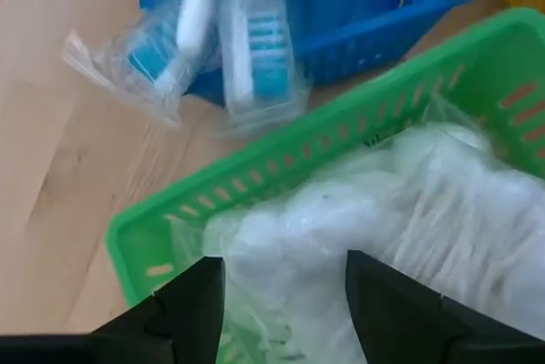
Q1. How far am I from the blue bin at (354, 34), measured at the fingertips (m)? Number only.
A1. 0.079

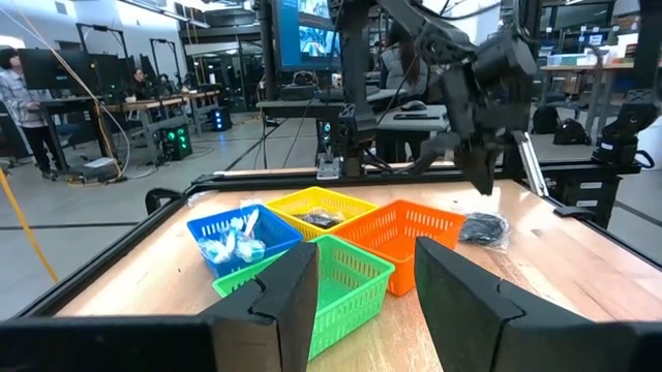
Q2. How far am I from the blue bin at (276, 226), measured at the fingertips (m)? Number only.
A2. 0.362

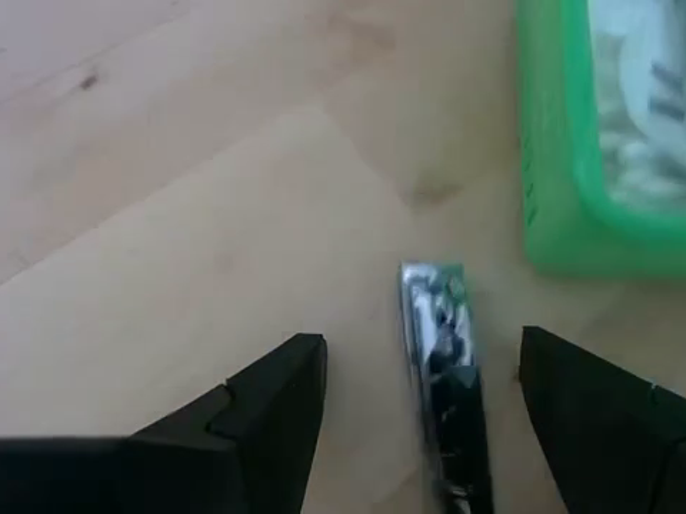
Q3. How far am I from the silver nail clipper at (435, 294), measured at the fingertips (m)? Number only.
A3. 0.013

